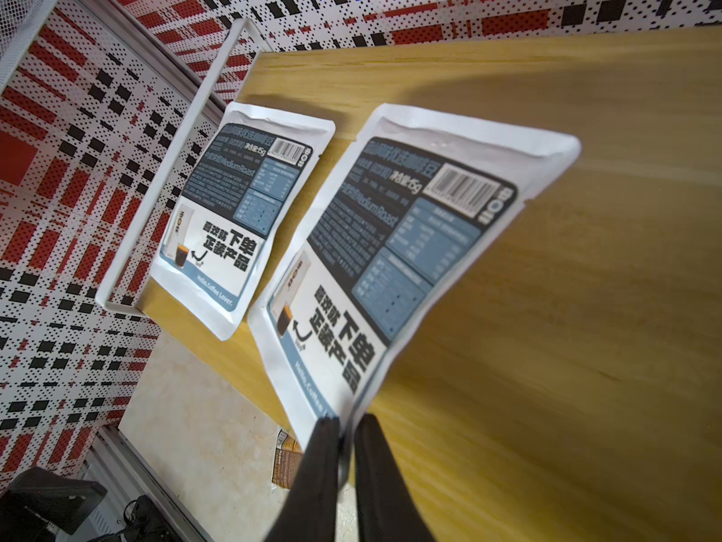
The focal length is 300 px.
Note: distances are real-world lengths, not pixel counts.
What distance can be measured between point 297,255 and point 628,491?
131mm

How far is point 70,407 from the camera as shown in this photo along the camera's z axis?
61.2cm

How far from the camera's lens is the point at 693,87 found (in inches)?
4.34

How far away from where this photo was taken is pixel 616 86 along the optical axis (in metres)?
0.120

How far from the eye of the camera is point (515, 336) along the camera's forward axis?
10.9 centimetres

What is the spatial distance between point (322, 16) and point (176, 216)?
37.9 cm

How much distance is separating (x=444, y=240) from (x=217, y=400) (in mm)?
611

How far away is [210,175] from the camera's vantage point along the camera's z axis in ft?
0.600

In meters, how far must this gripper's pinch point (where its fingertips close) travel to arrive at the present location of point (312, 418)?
0.013

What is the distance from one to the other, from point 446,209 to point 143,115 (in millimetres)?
764

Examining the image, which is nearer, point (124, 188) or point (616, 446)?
point (616, 446)

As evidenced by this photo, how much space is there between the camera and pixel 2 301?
0.488 metres

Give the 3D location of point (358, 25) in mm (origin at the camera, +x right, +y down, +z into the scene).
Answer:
(-5, -313, 409)

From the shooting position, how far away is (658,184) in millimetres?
106

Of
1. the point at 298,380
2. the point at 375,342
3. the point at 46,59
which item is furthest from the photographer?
the point at 46,59

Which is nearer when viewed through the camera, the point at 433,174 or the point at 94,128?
the point at 433,174

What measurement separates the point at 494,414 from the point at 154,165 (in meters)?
0.794

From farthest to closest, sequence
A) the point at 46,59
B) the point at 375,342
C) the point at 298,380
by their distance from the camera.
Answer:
the point at 46,59
the point at 298,380
the point at 375,342

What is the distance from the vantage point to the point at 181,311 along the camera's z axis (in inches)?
7.27

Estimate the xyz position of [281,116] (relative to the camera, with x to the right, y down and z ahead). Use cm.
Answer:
(-4.8, -8.8, 18.0)

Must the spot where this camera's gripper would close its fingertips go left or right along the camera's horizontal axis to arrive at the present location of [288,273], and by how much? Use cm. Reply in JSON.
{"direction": "left", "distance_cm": 2.9}

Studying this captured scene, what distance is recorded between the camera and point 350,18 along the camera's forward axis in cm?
40.3

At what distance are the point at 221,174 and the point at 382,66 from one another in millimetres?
112

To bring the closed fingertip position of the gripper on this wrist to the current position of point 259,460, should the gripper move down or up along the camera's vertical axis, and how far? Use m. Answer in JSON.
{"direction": "down", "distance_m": 0.244}

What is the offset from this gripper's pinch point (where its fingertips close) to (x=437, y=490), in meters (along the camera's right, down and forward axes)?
(0.031, 0.021, 0.011)

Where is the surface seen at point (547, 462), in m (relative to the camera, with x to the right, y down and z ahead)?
(0.057, 0.055, 0.098)

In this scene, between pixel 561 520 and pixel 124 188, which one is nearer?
pixel 561 520
